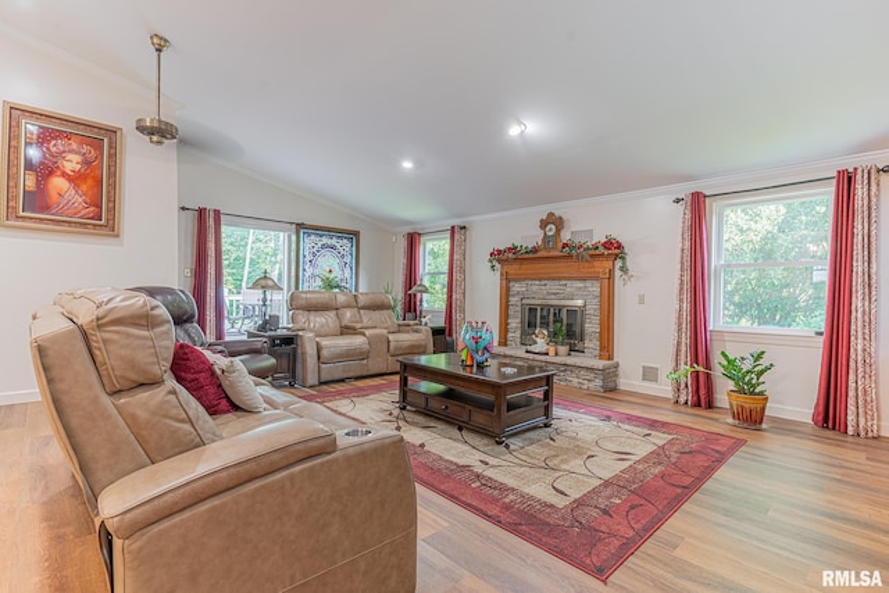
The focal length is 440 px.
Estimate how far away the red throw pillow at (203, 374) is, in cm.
192.8
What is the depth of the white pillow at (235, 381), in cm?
213.7
